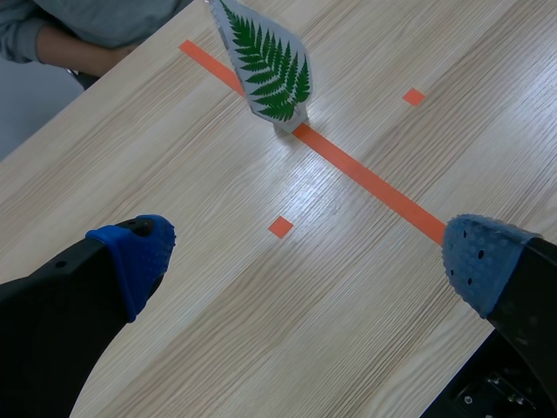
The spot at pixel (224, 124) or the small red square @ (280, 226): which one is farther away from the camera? The spot at pixel (224, 124)
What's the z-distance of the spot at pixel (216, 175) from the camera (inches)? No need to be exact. 16 inches
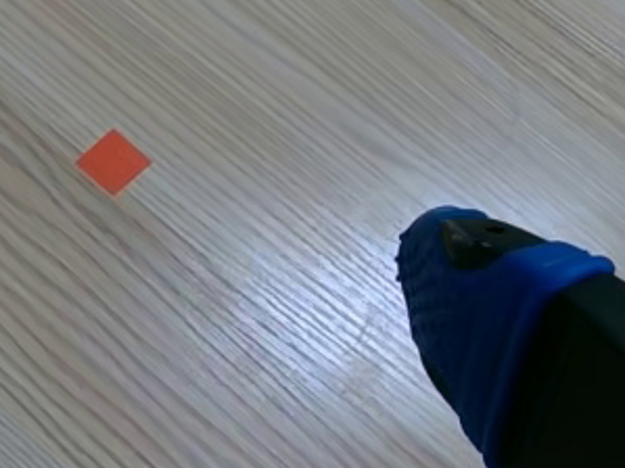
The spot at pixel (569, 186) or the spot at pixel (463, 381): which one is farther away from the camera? The spot at pixel (569, 186)
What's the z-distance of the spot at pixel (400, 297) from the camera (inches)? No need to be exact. 12 inches
